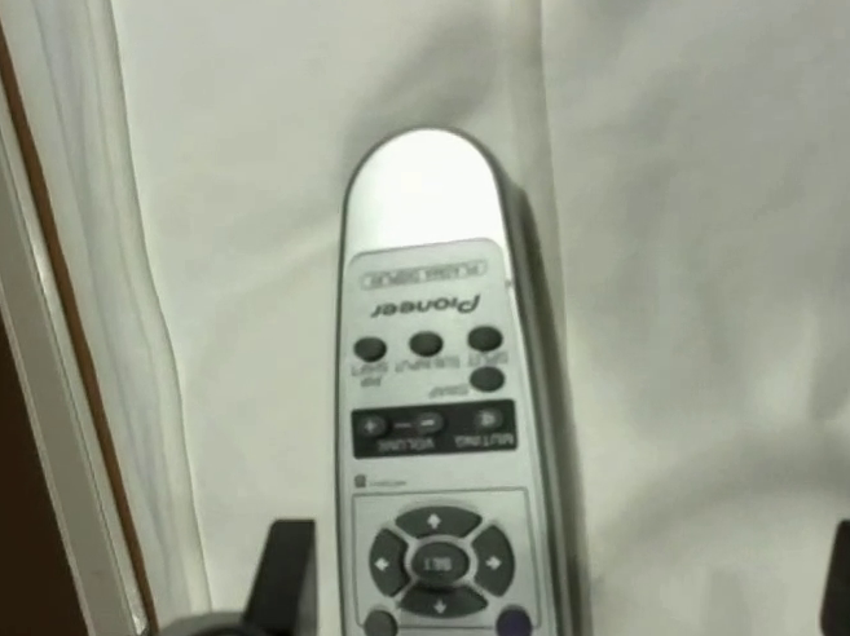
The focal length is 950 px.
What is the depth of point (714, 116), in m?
0.20
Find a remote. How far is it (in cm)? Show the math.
Location: (458, 623)
Edges: (338, 460), (548, 441)
Size in pixels = √((548 − 338)² + (460 − 441)²) = 211 px
Real size ≈ 4.4 cm
Distance = focal length × real size / size in pixels = 950 × 4.4 / 211 = 19.8 cm
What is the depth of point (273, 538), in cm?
14.6
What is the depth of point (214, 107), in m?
0.23
